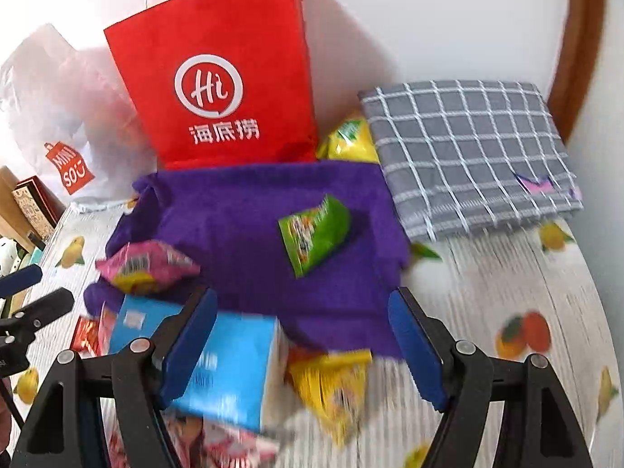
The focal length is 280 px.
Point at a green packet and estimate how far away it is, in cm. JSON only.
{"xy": [313, 233], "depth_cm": 27.2}
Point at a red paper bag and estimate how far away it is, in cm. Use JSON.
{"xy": [212, 65], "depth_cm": 26.3}
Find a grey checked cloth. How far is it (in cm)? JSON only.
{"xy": [472, 155], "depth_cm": 32.4}
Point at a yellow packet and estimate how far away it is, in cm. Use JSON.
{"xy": [351, 142], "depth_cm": 35.9}
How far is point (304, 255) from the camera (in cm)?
28.3
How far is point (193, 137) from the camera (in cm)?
34.4
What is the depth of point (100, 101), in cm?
29.6
